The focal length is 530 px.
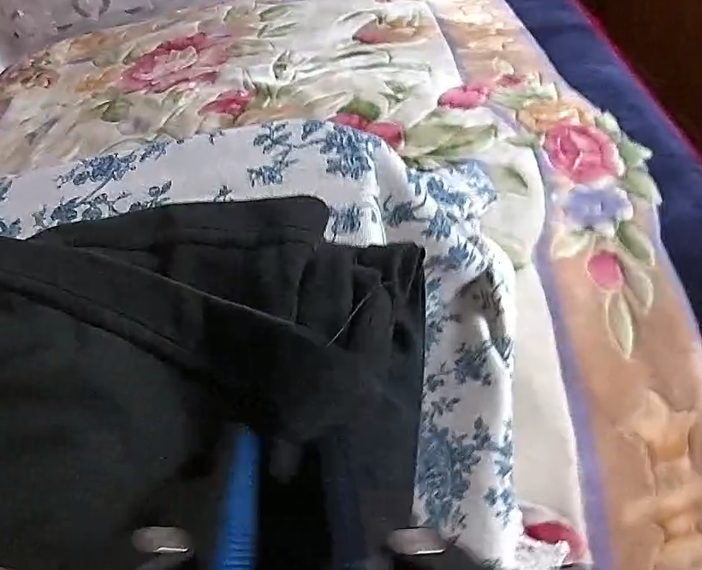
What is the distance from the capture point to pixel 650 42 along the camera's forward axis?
1.34m

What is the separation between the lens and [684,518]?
0.30m

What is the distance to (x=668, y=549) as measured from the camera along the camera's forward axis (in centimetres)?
28.7

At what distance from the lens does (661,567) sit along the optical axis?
0.917ft
